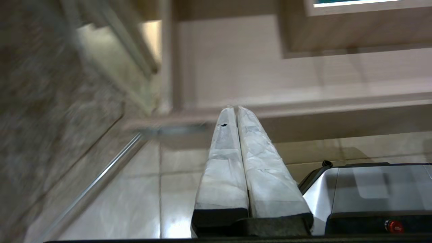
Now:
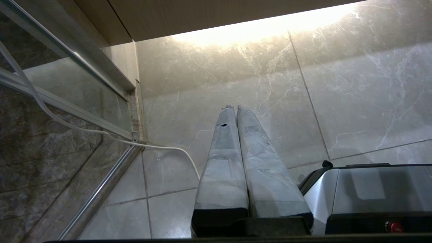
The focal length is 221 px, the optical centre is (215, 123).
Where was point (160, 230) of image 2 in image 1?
[169, 207]
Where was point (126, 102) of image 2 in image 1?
[149, 80]
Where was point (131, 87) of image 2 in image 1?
[158, 66]
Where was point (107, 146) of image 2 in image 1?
[128, 120]
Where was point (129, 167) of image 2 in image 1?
[145, 143]
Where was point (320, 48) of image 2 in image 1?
hidden
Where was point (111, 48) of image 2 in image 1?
[145, 24]
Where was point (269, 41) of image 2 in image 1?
hidden
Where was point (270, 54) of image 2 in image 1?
hidden
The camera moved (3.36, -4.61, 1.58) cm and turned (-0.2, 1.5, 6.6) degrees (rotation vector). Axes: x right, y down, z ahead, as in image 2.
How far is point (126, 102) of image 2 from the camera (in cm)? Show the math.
Same point in image 1: (149, 80)
Lens distortion: small
Corrected for the turn = (149, 80) rotated by (0.2, -1.5, -6.6) degrees = (138, 87)
Disparity in y = 87 − 102 = -15 px
Pixels from centre = 87 − 123 = -36 px
Depth = (focal length × move down − pixels from centre × move ahead) ÷ disparity = (221 × (-4.61) − (-36) × 1.58) ÷ (-15) = (-1018.81 − (-56.88)) ÷ (-15) = -961.93 ÷ (-15) = 64.1 cm
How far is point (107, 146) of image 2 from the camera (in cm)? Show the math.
Same point in image 1: (128, 120)
Lens distortion: small
Corrected for the turn = (128, 120) rotated by (0.2, -1.5, -6.6) degrees = (121, 130)
Disparity in y = 130 − 146 = -16 px
Pixels from centre = 130 − 123 = 7 px
Depth = (focal length × move down − pixels from centre × move ahead) ÷ disparity = (221 × (-4.61) − 7 × 1.58) ÷ (-16) = (-1018.81 − 11.06) ÷ (-16) = -1029.87 ÷ (-16) = 64.4 cm
